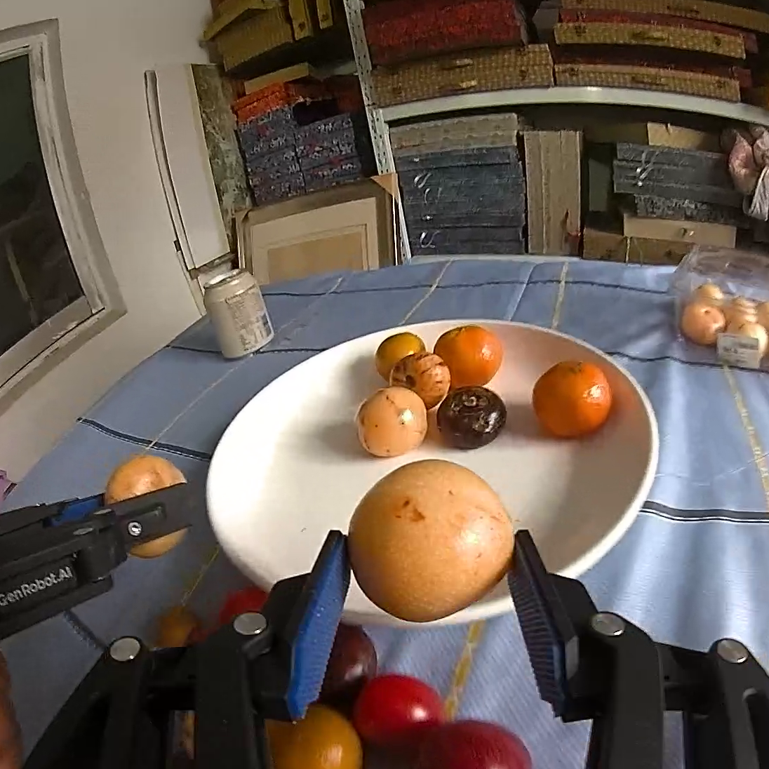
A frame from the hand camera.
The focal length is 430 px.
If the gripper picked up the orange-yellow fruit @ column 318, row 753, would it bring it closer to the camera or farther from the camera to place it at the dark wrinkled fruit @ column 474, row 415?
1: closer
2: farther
2: farther

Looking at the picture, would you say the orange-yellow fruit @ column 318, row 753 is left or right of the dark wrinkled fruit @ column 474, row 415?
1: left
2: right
1: left

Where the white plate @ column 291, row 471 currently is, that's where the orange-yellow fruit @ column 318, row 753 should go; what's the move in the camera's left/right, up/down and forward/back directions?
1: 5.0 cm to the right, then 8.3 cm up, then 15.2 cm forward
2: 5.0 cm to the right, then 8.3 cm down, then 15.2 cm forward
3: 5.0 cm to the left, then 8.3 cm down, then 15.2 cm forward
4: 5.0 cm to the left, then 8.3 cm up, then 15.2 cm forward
4: 5.0 cm to the left, then 8.3 cm up, then 15.2 cm forward

